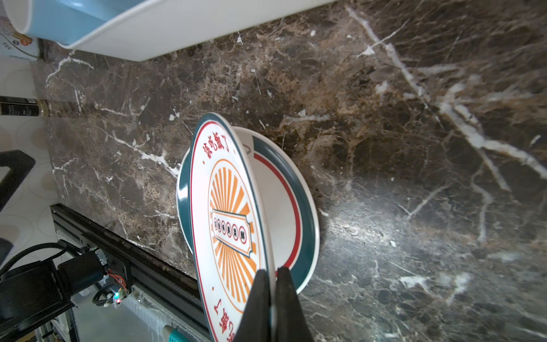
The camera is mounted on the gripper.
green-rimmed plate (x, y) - (308, 219)
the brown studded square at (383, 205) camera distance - not in frame
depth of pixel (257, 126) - 193 millimeters
